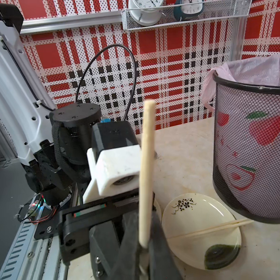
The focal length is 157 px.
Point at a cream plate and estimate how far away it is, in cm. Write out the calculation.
Position in the image: (196, 218)
Opposite edges: (185, 263), (217, 201)
Size in the image = sqrt((217 - 185)**2 + (263 - 201)**2) = 70 px
Physical size ~ 15.0 cm
Depth = focal length * physical size / size in the image = 157 * 15.0 / 70 = 33.6 cm
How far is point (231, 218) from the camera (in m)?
0.335
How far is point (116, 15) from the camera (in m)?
0.539
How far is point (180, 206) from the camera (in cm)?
38.1
